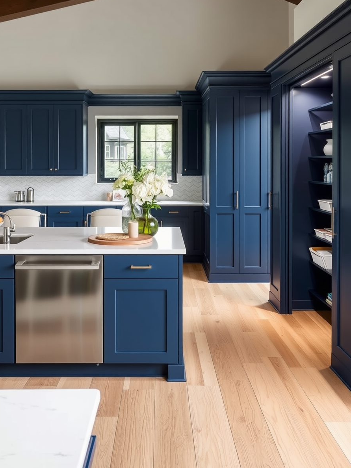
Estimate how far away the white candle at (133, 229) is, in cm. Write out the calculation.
Opposite edges: (133, 220), (133, 238)
True size ~ 12.6 cm
Size in pixels = 238 - 220 = 18 px
Focal length ~ 430 px
Distance from the camera = focal length * true size / size in pixels = 430 * 12.6 / 18 = 301.0 cm
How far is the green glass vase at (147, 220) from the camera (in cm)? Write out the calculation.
Opposite edges: (147, 208), (148, 234)
True size ~ 19.7 cm
Size in pixels = sqrt((148 - 147)**2 + (234 - 208)**2) = 26 px
Distance from the camera = focal length * true size / size in pixels = 430 * 19.7 / 26 = 325.8 cm
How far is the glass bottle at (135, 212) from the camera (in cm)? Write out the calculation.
Opposite edges: (127, 197), (126, 233)
True size ~ 26.4 cm
Size in pixels = sqrt((127 - 126)**2 + (233 - 197)**2) = 36 px
Distance from the camera = focal length * true size / size in pixels = 430 * 26.4 / 36 = 315.3 cm
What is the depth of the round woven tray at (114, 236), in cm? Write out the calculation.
Opposite edges: (96, 237), (128, 236)
True size ~ 23.7 cm
Size in pixels = sqrt((128 - 96)**2 + (237 - 236)**2) = 32 px
Distance from the camera = focal length * true size / size in pixels = 430 * 23.7 / 32 = 318.5 cm
